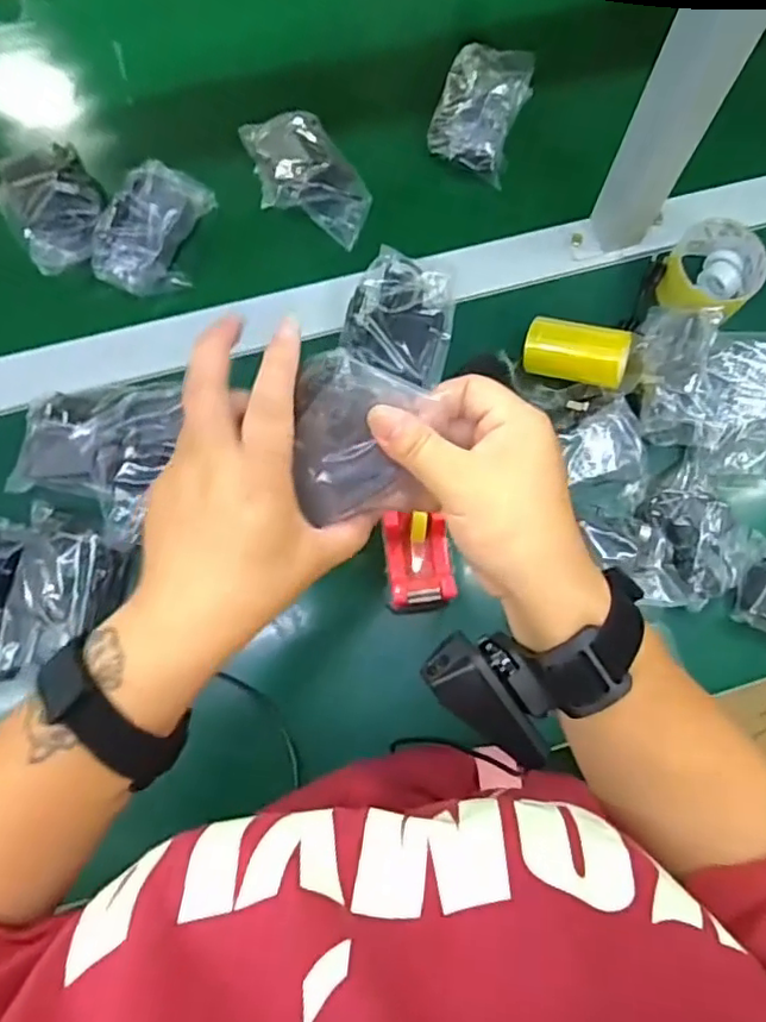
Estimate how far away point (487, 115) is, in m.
0.657
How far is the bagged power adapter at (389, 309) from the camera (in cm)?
61.1
